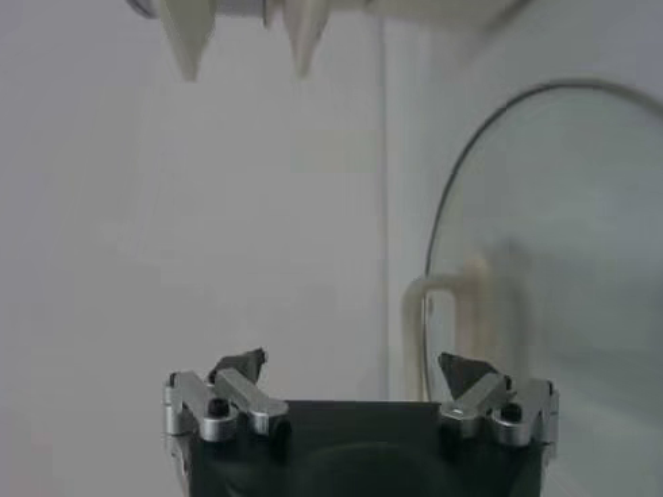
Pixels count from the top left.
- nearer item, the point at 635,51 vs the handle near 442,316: The point at 635,51.
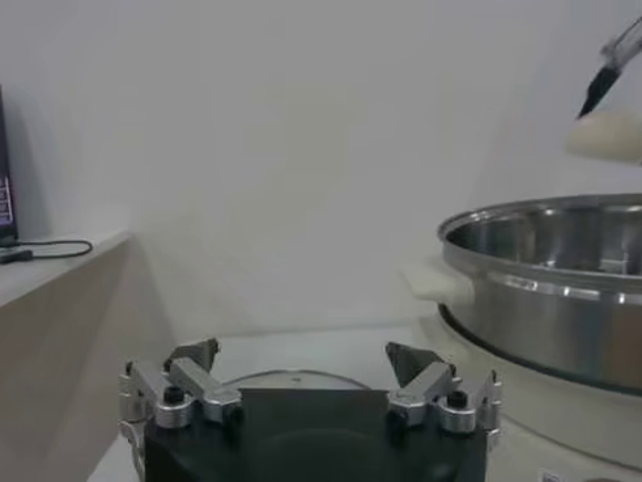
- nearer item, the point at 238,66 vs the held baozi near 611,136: The held baozi near 611,136.
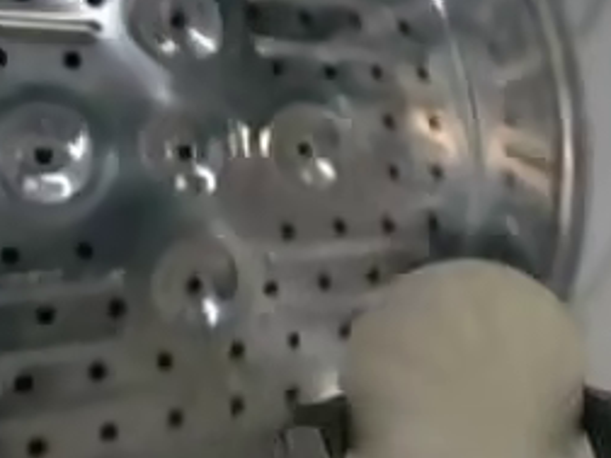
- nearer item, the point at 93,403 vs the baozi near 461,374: The baozi near 461,374.
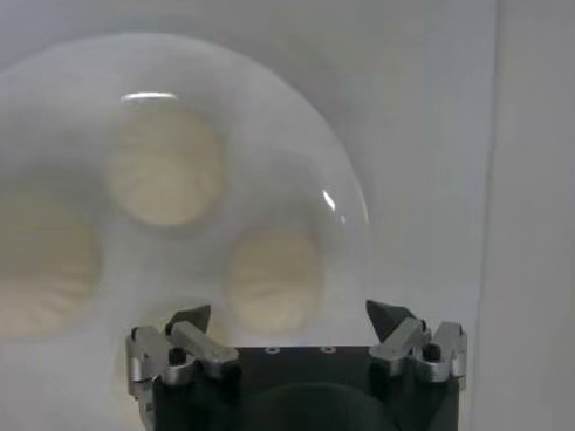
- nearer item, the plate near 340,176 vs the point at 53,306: The point at 53,306.
